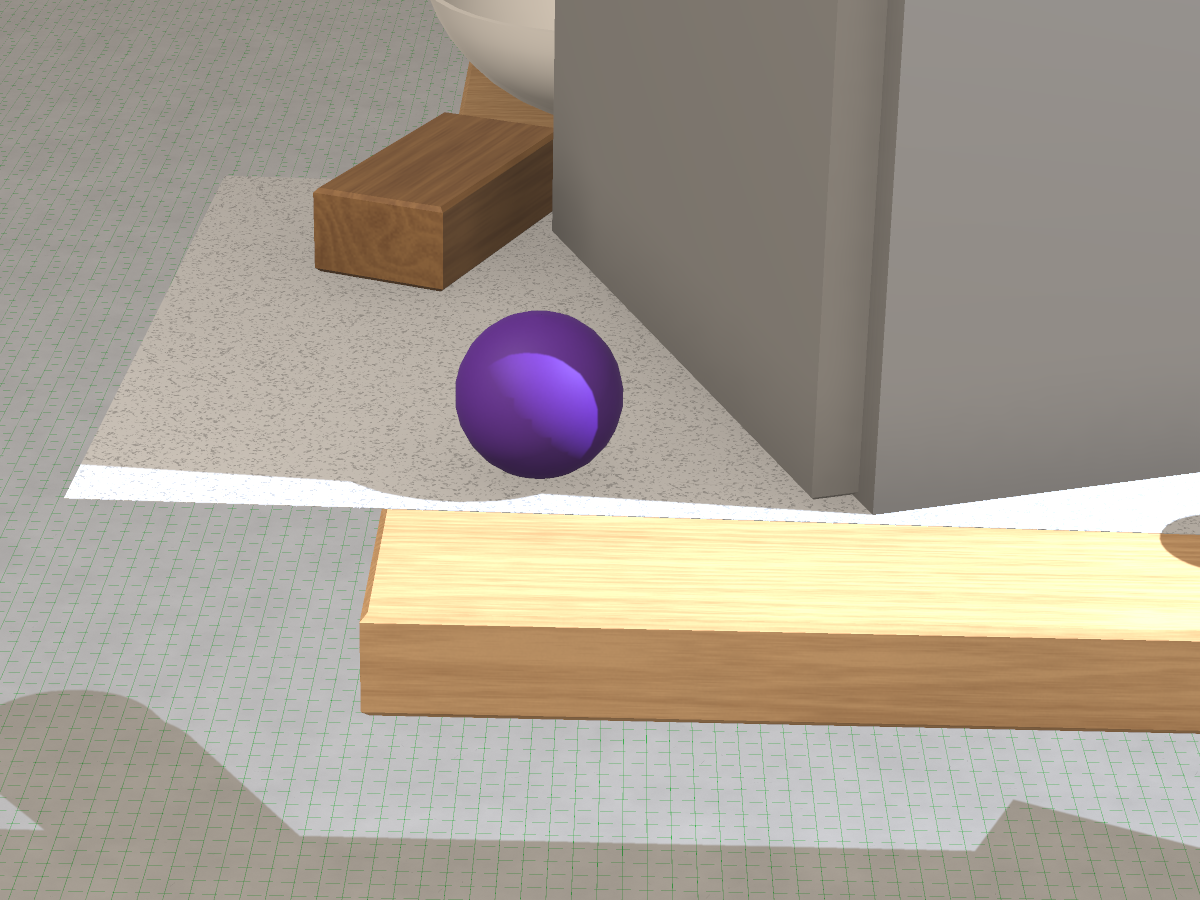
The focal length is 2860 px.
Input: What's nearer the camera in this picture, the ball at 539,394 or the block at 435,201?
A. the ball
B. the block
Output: A
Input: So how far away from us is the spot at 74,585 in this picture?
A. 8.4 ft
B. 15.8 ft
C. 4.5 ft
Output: A
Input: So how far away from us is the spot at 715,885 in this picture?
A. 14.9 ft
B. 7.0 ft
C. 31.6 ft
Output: B
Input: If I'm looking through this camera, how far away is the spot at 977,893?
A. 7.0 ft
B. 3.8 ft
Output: A
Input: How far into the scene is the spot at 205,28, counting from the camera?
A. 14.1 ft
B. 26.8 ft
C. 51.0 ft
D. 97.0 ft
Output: A
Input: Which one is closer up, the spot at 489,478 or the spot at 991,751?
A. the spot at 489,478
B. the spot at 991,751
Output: A
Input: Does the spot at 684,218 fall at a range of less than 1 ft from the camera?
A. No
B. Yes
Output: A
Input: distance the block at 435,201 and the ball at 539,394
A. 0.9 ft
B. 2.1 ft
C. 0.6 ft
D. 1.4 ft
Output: C
